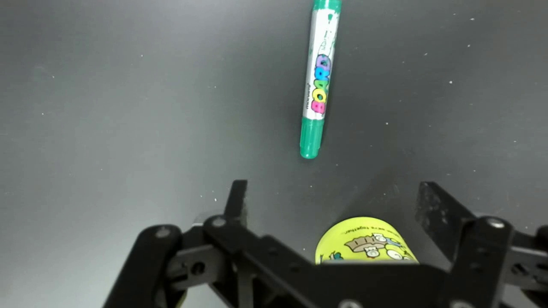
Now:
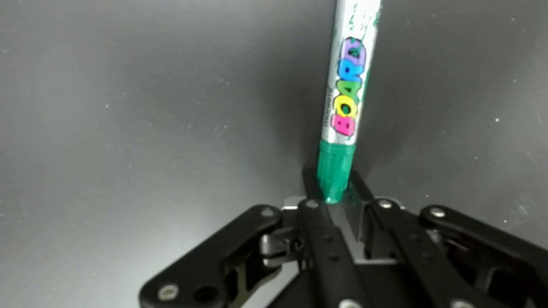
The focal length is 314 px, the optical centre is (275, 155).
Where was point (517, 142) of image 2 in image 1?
[398, 141]
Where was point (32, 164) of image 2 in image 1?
[81, 82]
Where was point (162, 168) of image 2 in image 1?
[167, 105]
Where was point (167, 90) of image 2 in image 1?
[183, 54]
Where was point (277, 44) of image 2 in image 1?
[258, 42]
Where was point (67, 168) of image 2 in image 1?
[103, 90]
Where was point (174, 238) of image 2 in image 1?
[163, 156]
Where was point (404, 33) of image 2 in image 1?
[338, 55]
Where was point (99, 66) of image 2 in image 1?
[143, 29]
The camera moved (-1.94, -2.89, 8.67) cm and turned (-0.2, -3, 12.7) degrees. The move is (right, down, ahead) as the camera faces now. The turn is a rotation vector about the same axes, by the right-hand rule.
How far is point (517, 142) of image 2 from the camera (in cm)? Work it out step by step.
In image 1: (398, 141)
Lens distortion: small
With the camera's turn undone = (398, 141) rotated by (0.2, 3, -12.7) degrees = (411, 110)
Shift in x = 411 − 517 = -106 px
Pixels from centre = 411 − 275 = 136 px
Depth = (focal length × move right − pixels from centre × move ahead) ÷ shift = (314 × (-1.94) − 136 × 8.67) ÷ (-106) = (-609.16 − 1179.12) ÷ (-106) = -1788.28 ÷ (-106) = 16.9 cm
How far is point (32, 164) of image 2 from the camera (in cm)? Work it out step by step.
In image 1: (81, 82)
Lens distortion: small
With the camera's turn undone = (81, 82) rotated by (0.2, 3, -12.7) degrees = (92, 124)
Shift in x = 92 − 32 = 60 px
Pixels from centre = 92 − 275 = -183 px
Depth = (focal length × move right − pixels from centre × move ahead) ÷ shift = (314 × (-1.94) − (-183) × 8.67) ÷ 60 = (-609.16 − (-1586.61)) ÷ 60 = 977.45 ÷ 60 = 16.3 cm
